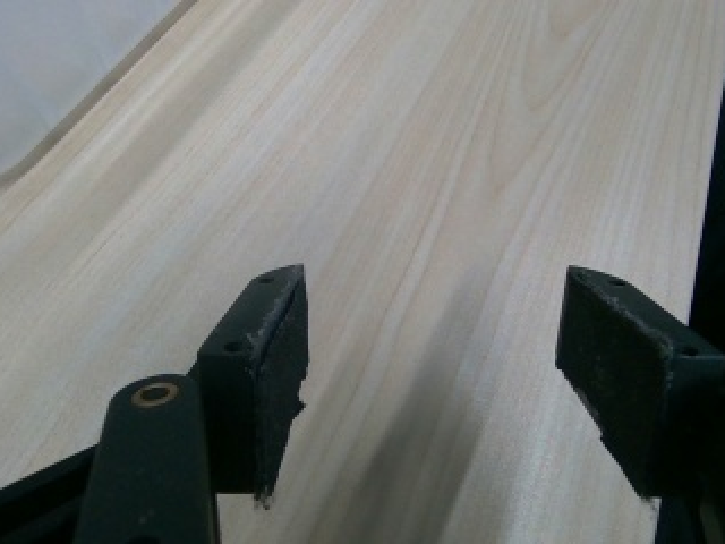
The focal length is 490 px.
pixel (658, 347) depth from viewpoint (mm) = 69
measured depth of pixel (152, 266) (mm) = 140
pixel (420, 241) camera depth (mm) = 149
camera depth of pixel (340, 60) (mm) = 177
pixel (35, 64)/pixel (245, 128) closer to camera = pixel (35, 64)
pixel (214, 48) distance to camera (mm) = 175
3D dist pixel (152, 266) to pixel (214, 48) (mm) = 84
